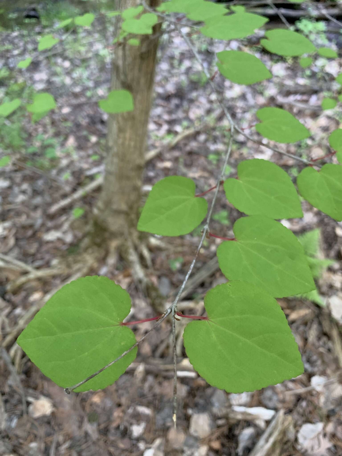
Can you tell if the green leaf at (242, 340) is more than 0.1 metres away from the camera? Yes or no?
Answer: yes
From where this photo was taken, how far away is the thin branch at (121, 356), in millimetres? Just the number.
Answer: 203
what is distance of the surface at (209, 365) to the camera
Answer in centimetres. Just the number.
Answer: 20.1
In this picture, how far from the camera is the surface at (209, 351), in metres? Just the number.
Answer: 0.205
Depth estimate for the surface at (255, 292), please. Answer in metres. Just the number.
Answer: 0.210
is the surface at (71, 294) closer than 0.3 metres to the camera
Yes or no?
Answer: yes
